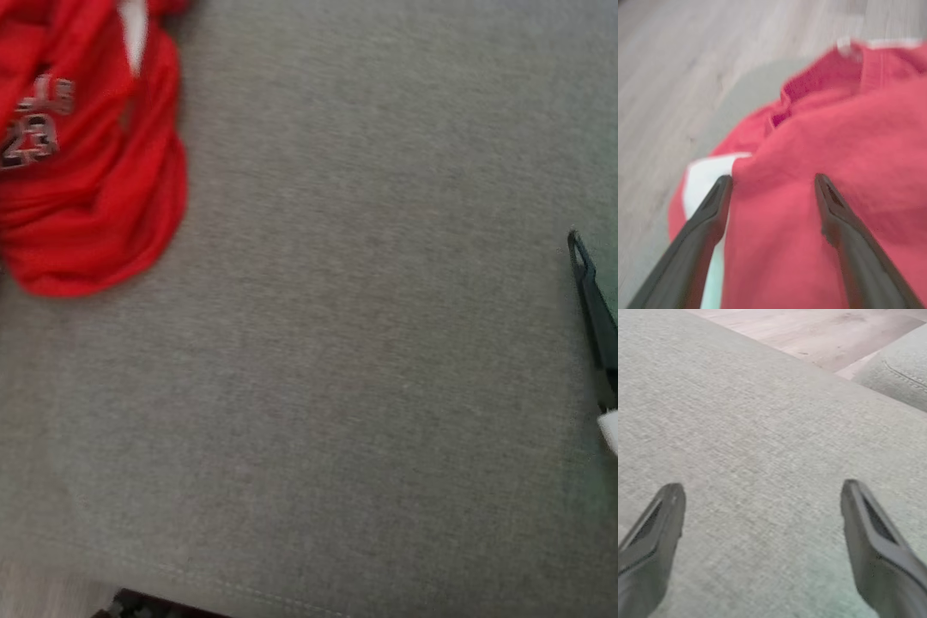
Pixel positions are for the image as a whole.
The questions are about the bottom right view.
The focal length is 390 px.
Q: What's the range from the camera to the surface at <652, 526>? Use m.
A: 0.091 m
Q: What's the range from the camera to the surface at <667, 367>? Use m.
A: 0.212 m
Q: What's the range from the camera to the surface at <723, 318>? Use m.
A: 1.502 m
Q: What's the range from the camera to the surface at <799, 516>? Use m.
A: 0.134 m
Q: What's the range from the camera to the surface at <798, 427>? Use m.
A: 0.186 m
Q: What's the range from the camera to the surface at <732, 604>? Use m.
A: 0.102 m
